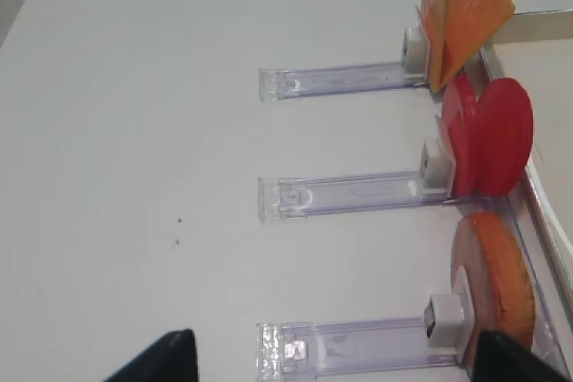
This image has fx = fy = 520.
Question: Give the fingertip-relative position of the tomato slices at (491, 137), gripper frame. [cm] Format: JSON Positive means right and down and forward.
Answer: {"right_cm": 11, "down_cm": 0, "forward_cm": 24}

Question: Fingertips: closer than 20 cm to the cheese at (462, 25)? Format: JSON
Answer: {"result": false}

